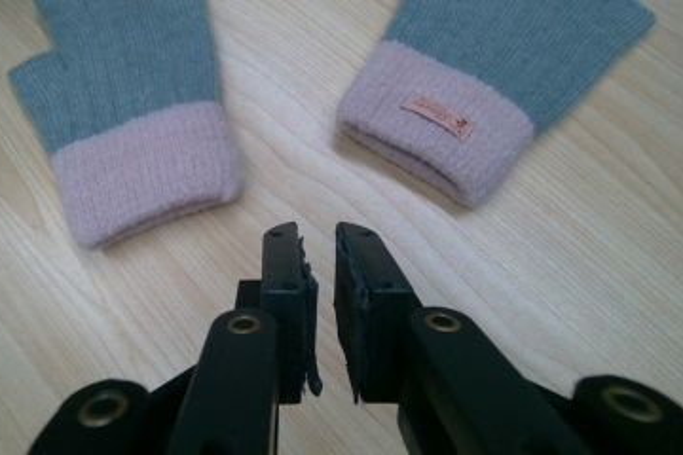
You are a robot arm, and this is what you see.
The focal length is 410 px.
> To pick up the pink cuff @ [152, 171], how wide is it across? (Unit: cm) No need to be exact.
5
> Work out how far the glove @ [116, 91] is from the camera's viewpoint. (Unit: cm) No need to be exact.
20
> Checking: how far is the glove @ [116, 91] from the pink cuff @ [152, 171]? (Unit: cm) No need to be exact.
5
